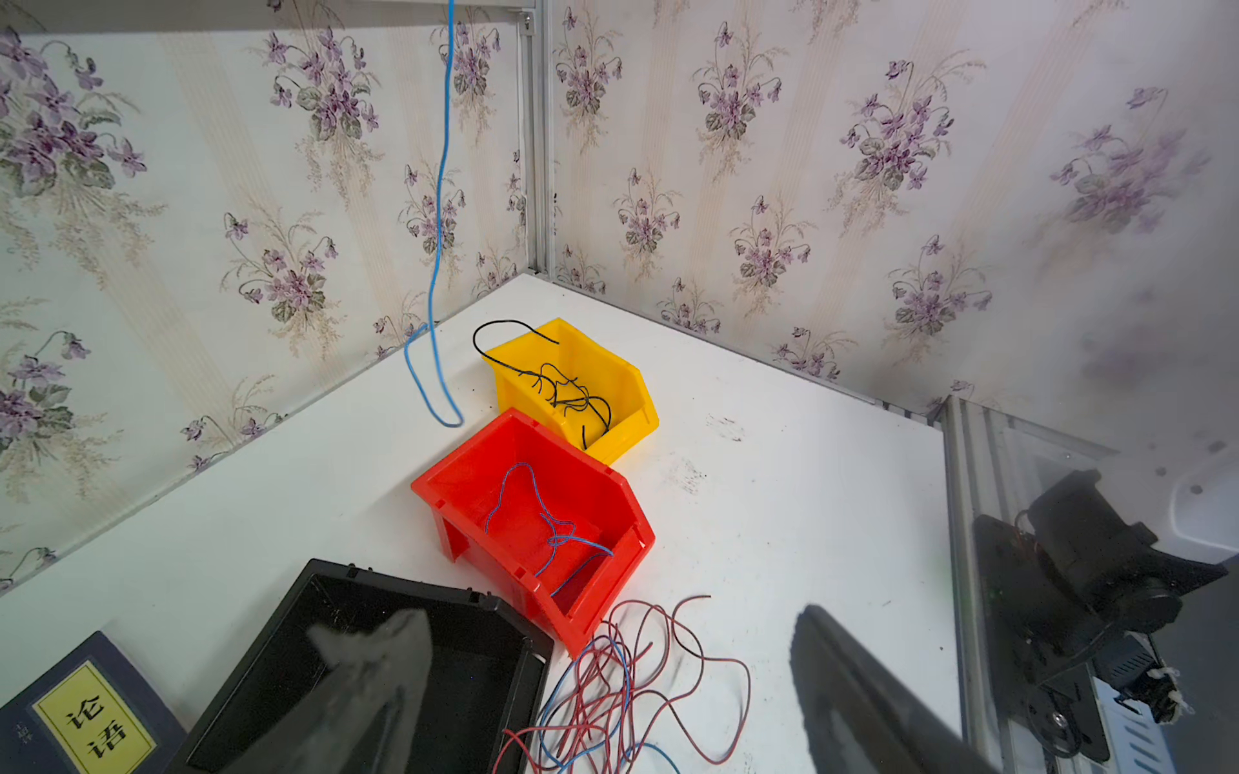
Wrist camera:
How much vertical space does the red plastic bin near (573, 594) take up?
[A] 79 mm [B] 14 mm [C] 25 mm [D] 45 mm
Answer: [A] 79 mm
